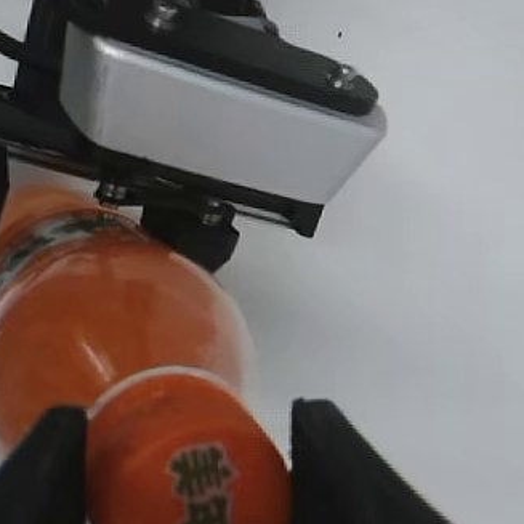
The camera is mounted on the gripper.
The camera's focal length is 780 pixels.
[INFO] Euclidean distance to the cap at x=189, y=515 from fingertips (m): 0.010
